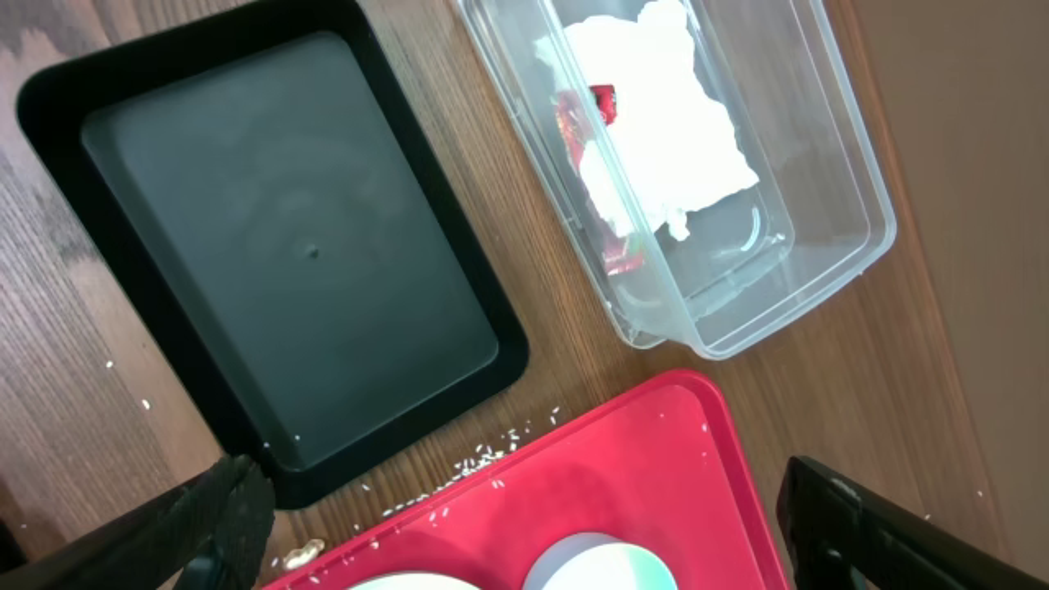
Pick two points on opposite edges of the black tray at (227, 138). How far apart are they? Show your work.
True size ≈ 28.9 cm
Edges: (169, 31), (413, 440)
Apparent size = √((413 - 169)² + (440 - 31)²) = 476 px
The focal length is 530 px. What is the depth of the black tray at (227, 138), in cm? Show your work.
Distance from the camera = focal length × true size / apparent size = 530 × 28.9 / 476 = 32.2 cm
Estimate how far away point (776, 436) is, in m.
0.469
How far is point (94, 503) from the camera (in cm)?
30.9
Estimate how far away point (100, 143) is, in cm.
30.7
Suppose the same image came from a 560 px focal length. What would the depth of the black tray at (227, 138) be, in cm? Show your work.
Distance from the camera = focal length × true size / apparent size = 560 × 28.9 / 476 = 34.0 cm
